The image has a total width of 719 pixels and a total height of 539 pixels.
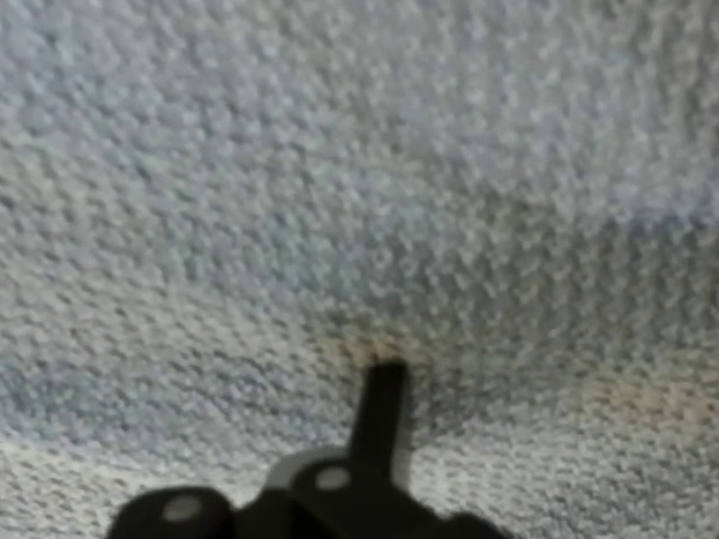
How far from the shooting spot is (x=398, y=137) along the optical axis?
0.402ft

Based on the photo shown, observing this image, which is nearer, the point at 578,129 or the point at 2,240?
the point at 578,129

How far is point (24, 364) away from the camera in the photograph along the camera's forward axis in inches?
6.26

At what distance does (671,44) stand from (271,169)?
0.06 meters

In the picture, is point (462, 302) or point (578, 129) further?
point (462, 302)

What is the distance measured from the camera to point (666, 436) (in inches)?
5.91

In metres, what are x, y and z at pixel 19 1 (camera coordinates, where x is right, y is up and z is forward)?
(-0.043, 0.035, 0.120)

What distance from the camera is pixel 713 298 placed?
0.13 meters

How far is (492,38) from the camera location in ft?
0.37

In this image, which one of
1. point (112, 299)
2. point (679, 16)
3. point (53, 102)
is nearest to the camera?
point (679, 16)

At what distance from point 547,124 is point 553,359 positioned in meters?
0.04

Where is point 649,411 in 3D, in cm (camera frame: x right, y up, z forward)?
(5.2, -2.6, 14.7)

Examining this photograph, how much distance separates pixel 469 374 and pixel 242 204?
49 mm

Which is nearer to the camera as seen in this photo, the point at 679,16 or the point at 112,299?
the point at 679,16

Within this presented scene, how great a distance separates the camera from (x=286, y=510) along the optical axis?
0.12 metres

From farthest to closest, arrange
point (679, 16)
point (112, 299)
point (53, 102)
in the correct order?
point (112, 299)
point (53, 102)
point (679, 16)

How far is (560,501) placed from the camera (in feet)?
0.55

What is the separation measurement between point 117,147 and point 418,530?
0.07m

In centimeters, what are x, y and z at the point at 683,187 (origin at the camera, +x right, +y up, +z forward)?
(4.7, 1.2, 11.9)

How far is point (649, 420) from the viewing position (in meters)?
0.15

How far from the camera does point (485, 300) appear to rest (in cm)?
13.8

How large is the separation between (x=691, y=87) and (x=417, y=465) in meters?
0.09

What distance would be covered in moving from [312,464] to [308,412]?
0.04m
